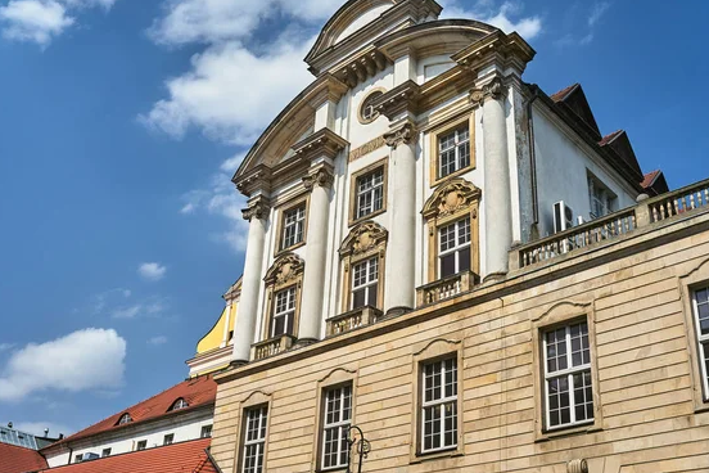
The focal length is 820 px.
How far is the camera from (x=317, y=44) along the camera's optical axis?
33382 mm

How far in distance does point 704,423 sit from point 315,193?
16.8 meters

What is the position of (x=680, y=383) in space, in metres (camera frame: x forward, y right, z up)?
(17.00, 6.73, -3.04)

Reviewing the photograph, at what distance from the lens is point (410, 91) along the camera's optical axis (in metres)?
27.3

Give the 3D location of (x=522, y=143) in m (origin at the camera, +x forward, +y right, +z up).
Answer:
(24.42, 4.99, 2.77)

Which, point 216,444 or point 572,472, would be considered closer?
point 572,472

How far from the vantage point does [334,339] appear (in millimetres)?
25528

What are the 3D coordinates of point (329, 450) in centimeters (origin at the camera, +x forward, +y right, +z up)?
(2468, -75, -641)

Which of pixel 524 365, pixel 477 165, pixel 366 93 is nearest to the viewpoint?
pixel 524 365

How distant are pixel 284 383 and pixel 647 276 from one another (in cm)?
1285

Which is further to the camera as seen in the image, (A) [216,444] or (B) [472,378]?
(A) [216,444]

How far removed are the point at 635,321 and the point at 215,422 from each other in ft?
52.6

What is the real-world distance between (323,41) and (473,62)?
927 centimetres

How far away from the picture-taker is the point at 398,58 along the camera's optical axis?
29.3 m

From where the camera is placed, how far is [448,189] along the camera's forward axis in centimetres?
2514

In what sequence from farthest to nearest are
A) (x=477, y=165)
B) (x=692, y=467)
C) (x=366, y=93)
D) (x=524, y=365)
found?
(x=366, y=93)
(x=477, y=165)
(x=524, y=365)
(x=692, y=467)

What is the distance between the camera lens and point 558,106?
1056 inches

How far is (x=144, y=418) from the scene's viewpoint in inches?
1638

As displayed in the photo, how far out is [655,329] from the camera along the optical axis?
17.9 meters

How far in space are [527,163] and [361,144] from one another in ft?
24.2

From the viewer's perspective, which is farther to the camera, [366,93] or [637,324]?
[366,93]

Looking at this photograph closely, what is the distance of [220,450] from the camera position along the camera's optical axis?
1102 inches

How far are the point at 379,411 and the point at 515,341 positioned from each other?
4837 millimetres
